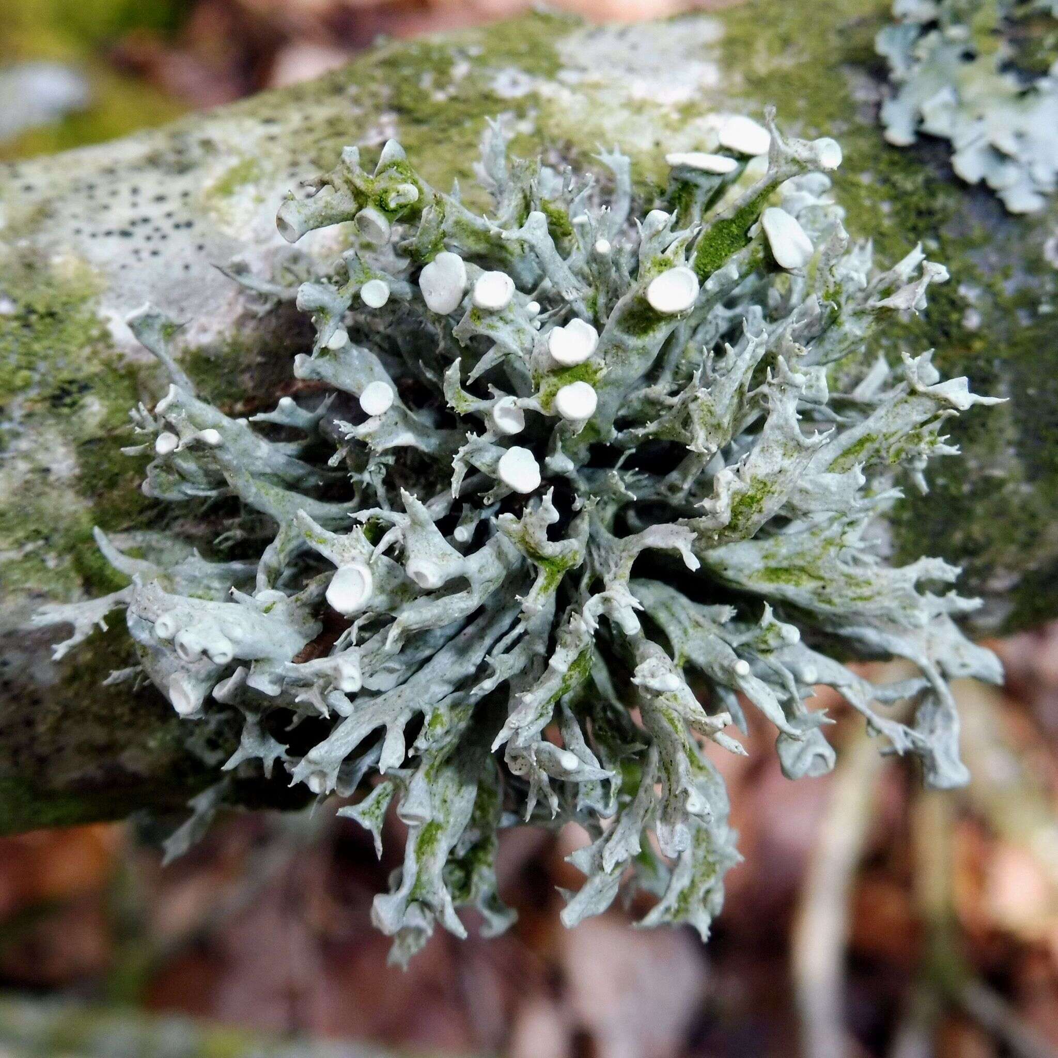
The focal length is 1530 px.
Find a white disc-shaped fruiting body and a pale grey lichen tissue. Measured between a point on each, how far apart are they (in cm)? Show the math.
White disc-shaped fruiting body: at (701, 162), depth ≈ 8.6 cm
Pale grey lichen tissue: at (558, 517), depth ≈ 8.3 cm
Offset across the image ≈ 2.2 cm
Depth offset = 8.6 − 8.3 = 0.3 cm
Total distance = √(offset across the image² + depth offset²) = √(2.2² + 0.3²) = 2.2 cm
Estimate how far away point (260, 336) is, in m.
0.10
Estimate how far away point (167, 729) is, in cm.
10.0
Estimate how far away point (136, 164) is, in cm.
10.3
